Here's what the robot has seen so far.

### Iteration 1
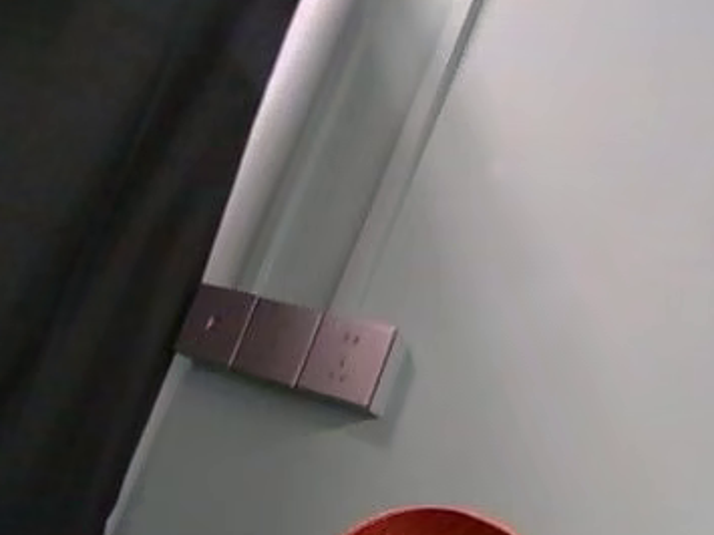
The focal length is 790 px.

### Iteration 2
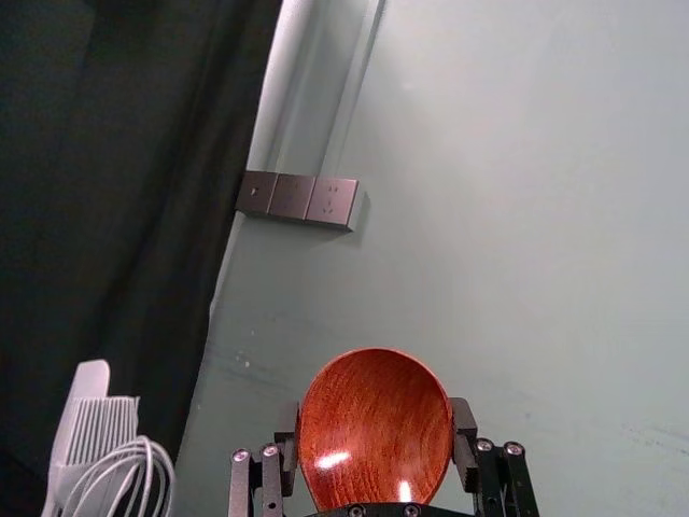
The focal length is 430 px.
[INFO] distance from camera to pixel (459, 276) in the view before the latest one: 82 centimetres
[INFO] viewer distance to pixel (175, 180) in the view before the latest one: 90 centimetres
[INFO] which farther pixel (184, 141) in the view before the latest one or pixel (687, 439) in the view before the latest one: pixel (184, 141) in the view before the latest one
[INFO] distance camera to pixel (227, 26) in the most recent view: 82 centimetres
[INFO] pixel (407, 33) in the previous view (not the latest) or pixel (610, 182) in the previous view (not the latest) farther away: pixel (407, 33) in the previous view (not the latest)
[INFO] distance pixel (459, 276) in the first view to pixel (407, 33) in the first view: 33 centimetres
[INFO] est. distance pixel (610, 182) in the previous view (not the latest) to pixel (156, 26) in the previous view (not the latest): 51 centimetres
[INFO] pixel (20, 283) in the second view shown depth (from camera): 65 centimetres
